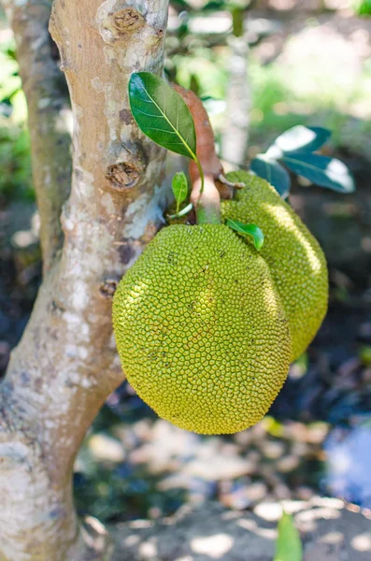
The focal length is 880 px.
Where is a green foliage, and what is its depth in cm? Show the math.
Pixel: (163, 115)
Edges: (134, 73), (203, 188)
Apparent span = √((203 - 134)² + (188 - 73)²) = 134 px
Physical span ≈ 17.5 cm
Depth = focal length × physical span / apparent span = 880 × 17.5 / 134 = 114.9 cm
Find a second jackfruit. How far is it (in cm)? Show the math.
Pixel: (285, 255)
Edges: (244, 171), (317, 330)
Apparent span = √((317 - 244)² + (330 - 171)²) = 175 px
Physical span ≈ 26.0 cm
Depth = focal length × physical span / apparent span = 880 × 26.0 / 175 = 130.7 cm
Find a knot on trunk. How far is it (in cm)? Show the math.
Pixel: (120, 24)
Edges: (99, 29), (143, 18)
Apparent span = √((143 - 99)² + (29 - 18)²) = 45 px
Physical span ≈ 5.4 cm
Depth = focal length × physical span / apparent span = 880 × 5.4 / 45 = 105.6 cm
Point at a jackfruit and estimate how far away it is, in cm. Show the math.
Pixel: (203, 329)
Edges: (177, 224), (229, 432)
Apparent span = √((229 - 177)² + (432 - 224)²) = 214 px
Physical span ≈ 28.4 cm
Depth = focal length × physical span / apparent span = 880 × 28.4 / 214 = 116.8 cm
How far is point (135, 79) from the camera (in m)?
1.10
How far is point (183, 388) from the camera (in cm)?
115.4
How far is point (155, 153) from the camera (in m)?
1.21
